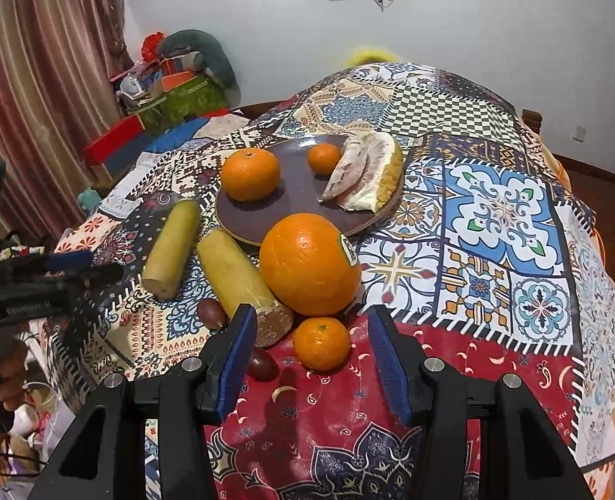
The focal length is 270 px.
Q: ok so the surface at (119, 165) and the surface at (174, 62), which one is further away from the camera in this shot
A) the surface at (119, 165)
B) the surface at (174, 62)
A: B)
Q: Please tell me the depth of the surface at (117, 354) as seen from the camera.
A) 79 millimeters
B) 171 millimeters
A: B)
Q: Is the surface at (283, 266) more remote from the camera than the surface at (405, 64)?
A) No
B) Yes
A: A)
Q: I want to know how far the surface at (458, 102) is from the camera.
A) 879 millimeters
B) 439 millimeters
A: B)
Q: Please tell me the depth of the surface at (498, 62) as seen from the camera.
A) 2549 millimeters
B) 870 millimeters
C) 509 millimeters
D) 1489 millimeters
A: B)
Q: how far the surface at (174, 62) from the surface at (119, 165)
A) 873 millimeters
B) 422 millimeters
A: A)
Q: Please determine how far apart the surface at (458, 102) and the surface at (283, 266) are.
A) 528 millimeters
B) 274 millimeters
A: A)
